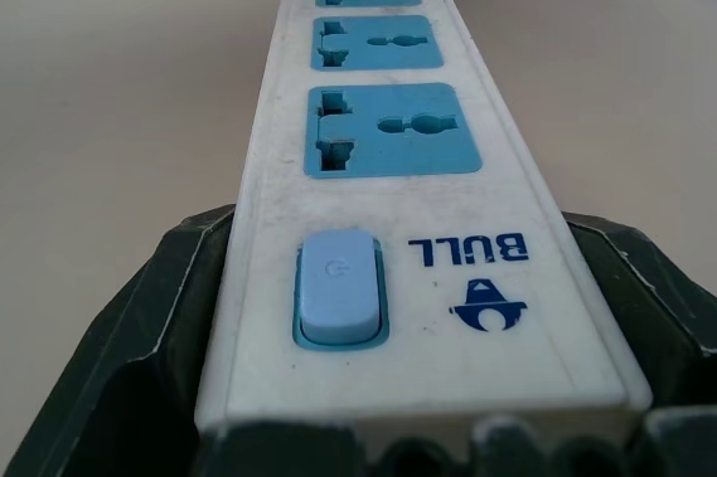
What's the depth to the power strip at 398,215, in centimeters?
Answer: 8.1 cm
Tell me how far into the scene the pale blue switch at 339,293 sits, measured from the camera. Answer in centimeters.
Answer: 6.7 cm
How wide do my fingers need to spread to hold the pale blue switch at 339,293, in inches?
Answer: 0.4 in
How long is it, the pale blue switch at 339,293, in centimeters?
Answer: 1.6 cm
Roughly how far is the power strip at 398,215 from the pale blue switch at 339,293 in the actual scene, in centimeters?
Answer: 2.0 cm
